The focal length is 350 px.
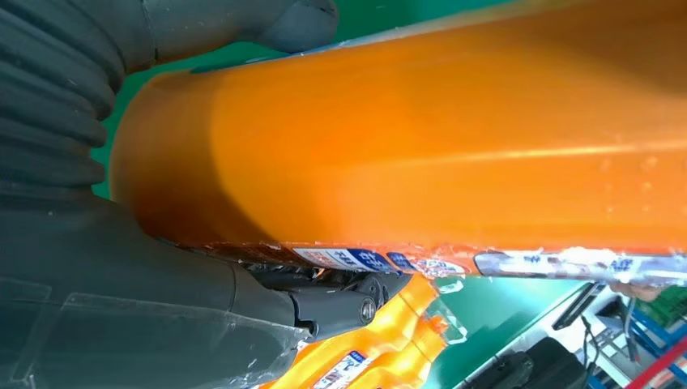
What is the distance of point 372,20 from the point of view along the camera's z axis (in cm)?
21.4

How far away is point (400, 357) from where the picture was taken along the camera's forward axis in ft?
1.28

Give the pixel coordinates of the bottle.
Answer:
(422, 138)

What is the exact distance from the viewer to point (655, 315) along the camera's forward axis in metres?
2.06

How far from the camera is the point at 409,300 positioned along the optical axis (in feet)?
1.03
